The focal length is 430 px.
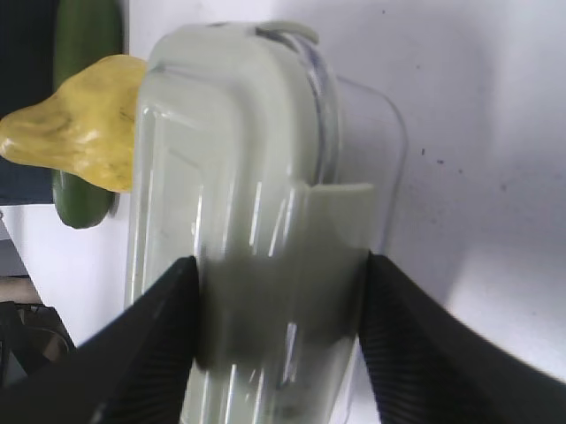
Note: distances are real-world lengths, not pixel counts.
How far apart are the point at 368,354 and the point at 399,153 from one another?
0.066m

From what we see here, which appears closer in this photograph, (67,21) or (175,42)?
(175,42)

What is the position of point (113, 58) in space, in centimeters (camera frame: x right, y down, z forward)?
(-8.8, -7.0, 22.4)

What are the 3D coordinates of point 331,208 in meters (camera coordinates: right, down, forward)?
(0.010, 0.003, 0.098)

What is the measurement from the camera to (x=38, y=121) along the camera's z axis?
0.209 meters

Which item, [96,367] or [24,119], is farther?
[24,119]

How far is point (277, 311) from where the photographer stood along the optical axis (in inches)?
4.10

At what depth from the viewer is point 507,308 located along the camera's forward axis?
121 millimetres

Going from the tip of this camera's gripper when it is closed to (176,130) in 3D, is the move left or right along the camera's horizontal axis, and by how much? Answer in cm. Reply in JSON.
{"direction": "left", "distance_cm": 3.1}

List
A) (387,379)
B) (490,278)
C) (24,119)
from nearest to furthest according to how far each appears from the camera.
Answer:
1. (387,379)
2. (490,278)
3. (24,119)

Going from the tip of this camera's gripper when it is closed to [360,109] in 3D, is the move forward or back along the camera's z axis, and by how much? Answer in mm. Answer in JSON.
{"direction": "forward", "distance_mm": 33}

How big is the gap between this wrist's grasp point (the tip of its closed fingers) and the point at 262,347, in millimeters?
19

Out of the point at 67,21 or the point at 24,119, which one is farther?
the point at 67,21

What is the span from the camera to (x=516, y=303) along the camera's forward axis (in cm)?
11.9

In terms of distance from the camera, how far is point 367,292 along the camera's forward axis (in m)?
0.109

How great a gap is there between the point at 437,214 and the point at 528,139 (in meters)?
0.033

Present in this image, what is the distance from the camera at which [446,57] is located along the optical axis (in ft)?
0.427

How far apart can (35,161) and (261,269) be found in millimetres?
165

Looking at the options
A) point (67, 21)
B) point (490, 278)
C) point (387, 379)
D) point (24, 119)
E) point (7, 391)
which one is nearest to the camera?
point (7, 391)

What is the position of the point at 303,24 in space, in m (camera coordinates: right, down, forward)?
(0.007, -0.067, 0.170)

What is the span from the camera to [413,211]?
14.1cm

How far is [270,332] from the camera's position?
106 mm

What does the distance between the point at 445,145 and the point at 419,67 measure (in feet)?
0.086

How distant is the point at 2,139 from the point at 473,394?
0.224 metres

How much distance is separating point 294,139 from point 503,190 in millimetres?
63

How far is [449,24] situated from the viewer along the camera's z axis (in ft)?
0.423

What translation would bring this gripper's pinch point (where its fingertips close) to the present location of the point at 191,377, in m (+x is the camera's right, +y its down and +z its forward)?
(-0.026, 0.027, 0.005)
